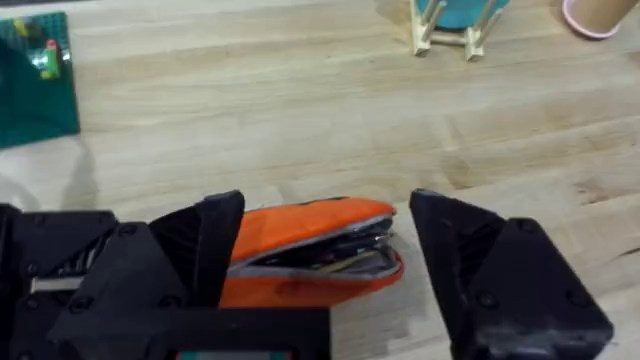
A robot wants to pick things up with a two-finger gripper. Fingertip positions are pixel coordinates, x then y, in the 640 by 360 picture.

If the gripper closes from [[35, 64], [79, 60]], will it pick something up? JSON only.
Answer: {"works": true}

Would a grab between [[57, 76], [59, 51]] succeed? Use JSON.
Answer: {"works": false, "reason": "too_narrow"}

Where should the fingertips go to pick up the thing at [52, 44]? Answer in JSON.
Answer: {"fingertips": [[41, 64], [75, 63]]}

